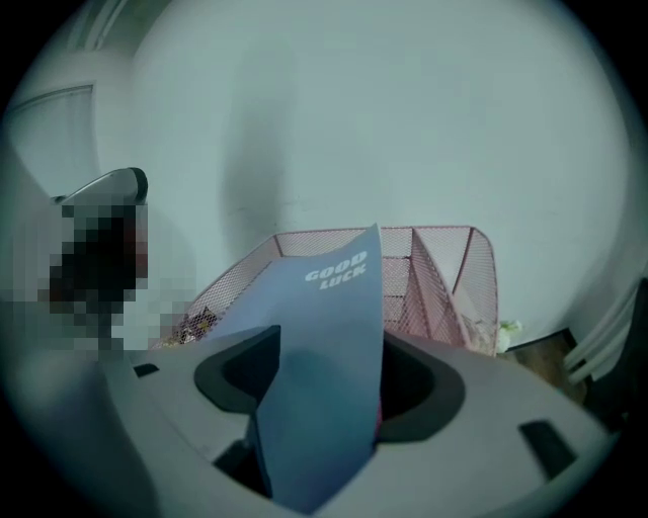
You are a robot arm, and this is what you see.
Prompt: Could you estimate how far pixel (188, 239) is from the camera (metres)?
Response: 0.588 metres.

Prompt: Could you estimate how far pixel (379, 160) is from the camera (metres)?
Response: 0.328 metres.

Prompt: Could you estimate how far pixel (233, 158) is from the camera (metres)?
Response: 0.392 metres.

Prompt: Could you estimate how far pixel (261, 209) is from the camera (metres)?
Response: 0.448 metres.

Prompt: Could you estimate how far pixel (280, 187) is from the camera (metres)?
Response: 0.412 metres.

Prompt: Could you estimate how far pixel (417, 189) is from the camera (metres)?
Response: 0.328 metres.

